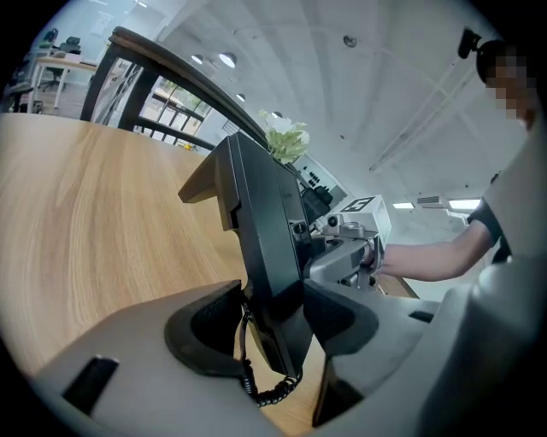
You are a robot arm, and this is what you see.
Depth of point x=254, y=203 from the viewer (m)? approx. 0.096m
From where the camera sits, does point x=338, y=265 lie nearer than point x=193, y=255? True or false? true
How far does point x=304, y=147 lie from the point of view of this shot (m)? approx. 0.329m
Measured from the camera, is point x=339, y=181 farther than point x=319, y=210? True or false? true
